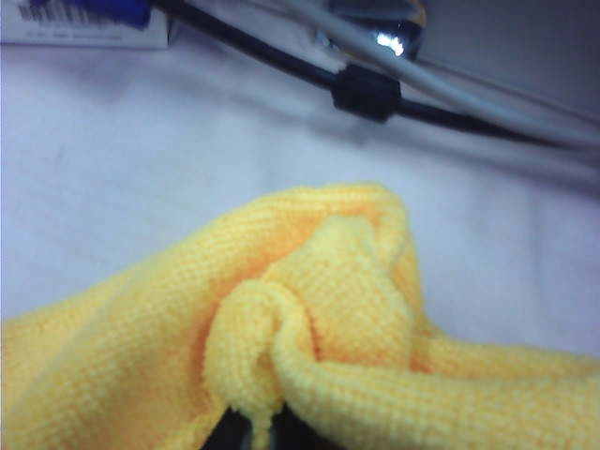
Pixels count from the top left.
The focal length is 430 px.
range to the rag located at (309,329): 9.7 centimeters
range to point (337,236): 10.6 centimeters
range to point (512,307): 13.7 centimeters
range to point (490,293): 13.8 centimeters
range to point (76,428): 8.8 centimeters
